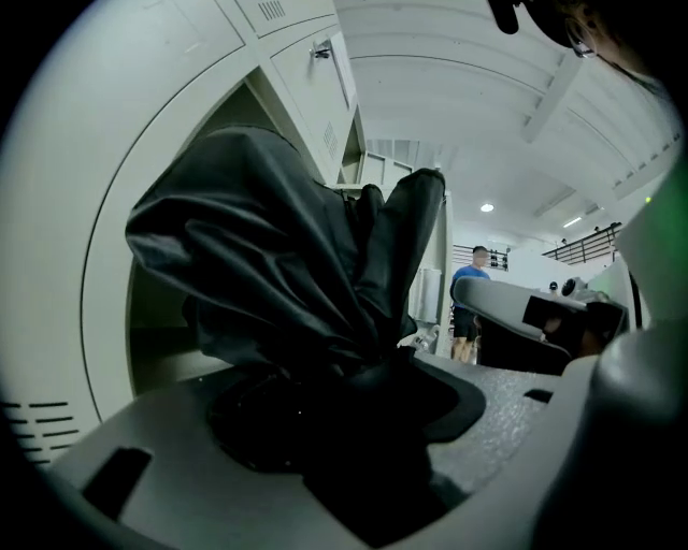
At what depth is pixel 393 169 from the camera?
2.279ft

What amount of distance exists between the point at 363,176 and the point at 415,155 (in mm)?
4388

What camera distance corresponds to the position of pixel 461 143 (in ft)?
3.548

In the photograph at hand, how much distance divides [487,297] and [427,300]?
0.158m

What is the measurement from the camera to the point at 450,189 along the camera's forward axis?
13.736 ft

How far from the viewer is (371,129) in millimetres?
1217

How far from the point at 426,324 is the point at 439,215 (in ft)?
0.676

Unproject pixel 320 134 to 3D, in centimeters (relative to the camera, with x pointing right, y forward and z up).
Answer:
(-4.6, 25.8, 27.2)

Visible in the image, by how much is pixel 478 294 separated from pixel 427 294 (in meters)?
0.154

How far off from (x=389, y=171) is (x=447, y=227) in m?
0.595

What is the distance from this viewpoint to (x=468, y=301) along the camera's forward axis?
0.112m

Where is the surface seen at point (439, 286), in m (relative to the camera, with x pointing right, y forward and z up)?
(0.160, 0.251, -0.021)

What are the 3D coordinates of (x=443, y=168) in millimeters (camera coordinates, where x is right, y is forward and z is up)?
(2745, 3618, 2942)

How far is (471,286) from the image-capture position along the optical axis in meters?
0.113

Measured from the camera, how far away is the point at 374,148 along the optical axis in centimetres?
365.7

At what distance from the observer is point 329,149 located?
305mm

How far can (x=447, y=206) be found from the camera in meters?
0.261
